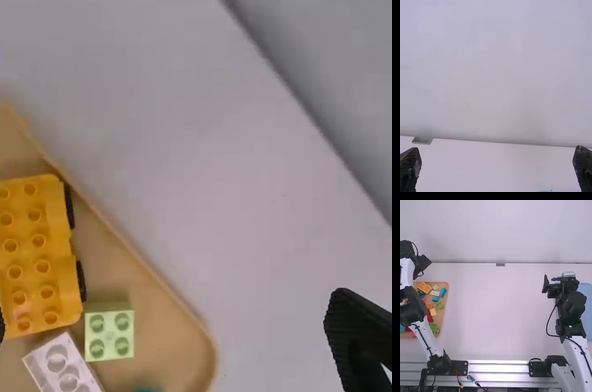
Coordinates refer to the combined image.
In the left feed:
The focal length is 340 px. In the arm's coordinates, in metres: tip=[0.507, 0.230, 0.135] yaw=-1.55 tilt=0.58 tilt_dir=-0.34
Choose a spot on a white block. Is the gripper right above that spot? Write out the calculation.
White block: at (63, 367)
Where the gripper would land: (118, 252)
Gap right in the image ~ -0.038 m
Gap up in the image ~ -0.073 m
Image right, in the arm's axes = (cos(yaw), sin(yaw)) = (cos(-1.55), sin(-1.55)) = (0.021, -1.000)
Image up, in the arm's axes = (-sin(yaw), cos(yaw)) = (1.000, 0.021)
Move = gap right * image right + gap up * image up = -0.038 * (0.021, -1.000) + (-0.073) * (1.000, 0.021) = (-0.074, 0.036) m
Target = tip + move = (0.507, 0.230) + (-0.074, 0.036) = (0.433, 0.266) m
Distance to move = sqrt((-0.074)**2 + 0.036**2) = 0.082 m
Lined up (within 0.02 m)? 0.082 >= 0.02, so no
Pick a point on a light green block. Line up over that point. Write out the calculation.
Light green block: at (110, 333)
Where the gripper would land: (118, 252)
Gap right in the image ~ -0.006 m
Gap up in the image ~ -0.052 m
Image right, in the arm's axes = (cos(yaw), sin(yaw)) = (cos(-1.55), sin(-1.55)) = (0.021, -1.000)
Image up, in the arm's axes = (-sin(yaw), cos(yaw)) = (1.000, 0.021)
Move = gap right * image right + gap up * image up = -0.006 * (0.021, -1.000) + (-0.052) * (1.000, 0.021) = (-0.052, 0.005) m
Target = tip + move = (0.507, 0.230) + (-0.052, 0.005) = (0.455, 0.235) m
Distance to move = sqrt((-0.052)**2 + 0.005**2) = 0.052 m
Lined up to begin with (within 0.02 m)? 0.052 >= 0.02, so no
